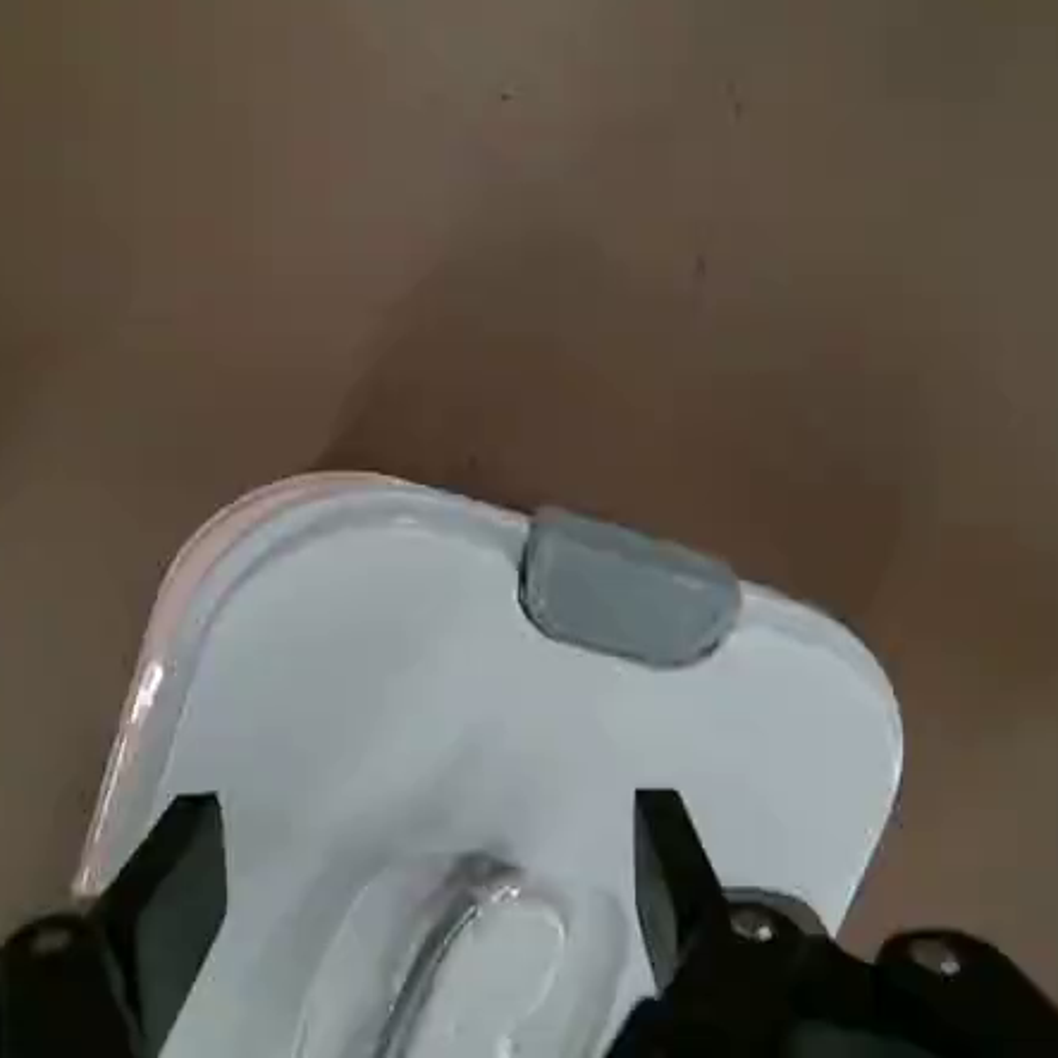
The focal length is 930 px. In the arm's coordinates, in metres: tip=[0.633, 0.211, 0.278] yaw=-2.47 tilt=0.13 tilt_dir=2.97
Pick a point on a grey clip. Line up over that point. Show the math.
Grey clip: at (612, 591)
Going straight down, the gripper lands at: (424, 601)
Offset right in the picture ≈ 0.054 m
Offset up in the picture ≈ 0.000 m
Picture right, in the arm's axes = (cos(yaw), sin(yaw)) = (cos(-2.47), sin(-2.47)) = (-0.783, -0.622)
Picture up, in the arm's axes = (-sin(yaw), cos(yaw)) = (0.622, -0.783)
Move = offset right · picture right + offset up · picture up = 0.054 · (-0.783, -0.622) + 0.000 · (0.622, -0.783) = (-0.042, -0.034) m
New position = tip + move = (0.633, 0.211) + (-0.042, -0.034) = (0.591, 0.177) m
Length of the move = √((-0.042)² + (-0.034)²) = 0.054 m
Lined up before the move (within 0.02 m)? 0.054 ≥ 0.02, so no
